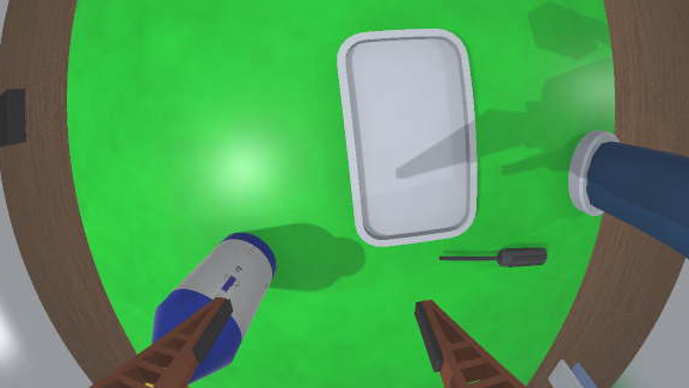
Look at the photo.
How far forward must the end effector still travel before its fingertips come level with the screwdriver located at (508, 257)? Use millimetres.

112 millimetres

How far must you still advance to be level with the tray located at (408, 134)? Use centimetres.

12.5 centimetres

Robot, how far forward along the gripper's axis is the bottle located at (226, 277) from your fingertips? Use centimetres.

6.7 centimetres

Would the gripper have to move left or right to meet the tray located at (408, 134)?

Right

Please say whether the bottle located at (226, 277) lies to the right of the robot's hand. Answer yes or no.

No

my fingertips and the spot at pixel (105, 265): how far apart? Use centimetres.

37.0 centimetres

